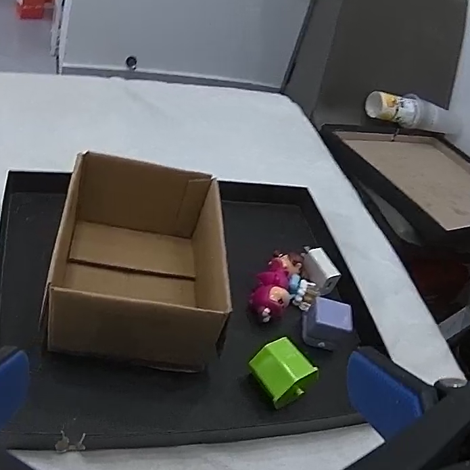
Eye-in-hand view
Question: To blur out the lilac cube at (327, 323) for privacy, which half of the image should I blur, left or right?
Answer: right

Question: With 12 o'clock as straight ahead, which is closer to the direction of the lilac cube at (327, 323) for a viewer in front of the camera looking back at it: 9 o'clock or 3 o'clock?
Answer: 9 o'clock

